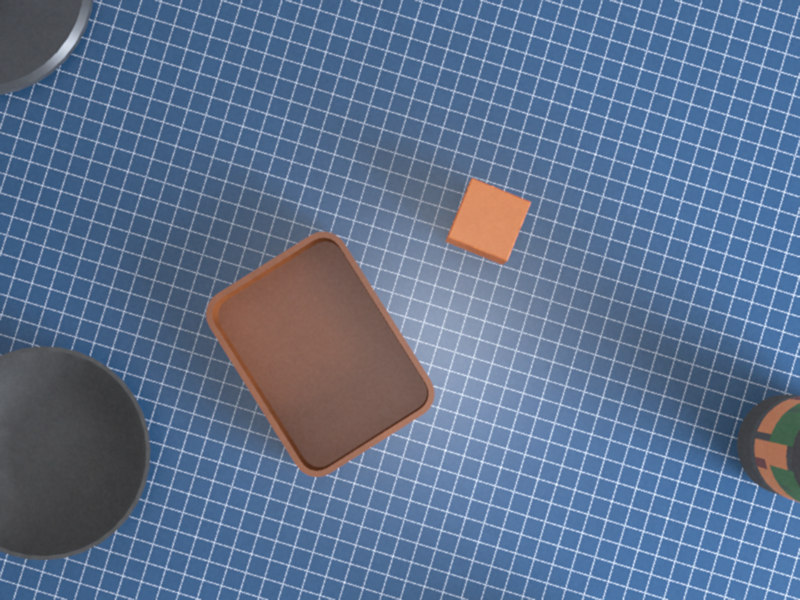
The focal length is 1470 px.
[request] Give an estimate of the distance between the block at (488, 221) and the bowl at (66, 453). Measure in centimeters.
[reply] approx. 36.0 centimeters
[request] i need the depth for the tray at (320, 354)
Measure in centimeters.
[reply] approx. 110.9 centimeters
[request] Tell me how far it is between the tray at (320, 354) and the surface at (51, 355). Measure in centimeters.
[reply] approx. 19.8 centimeters
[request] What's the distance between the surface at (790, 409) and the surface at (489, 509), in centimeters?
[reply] approx. 23.7 centimeters
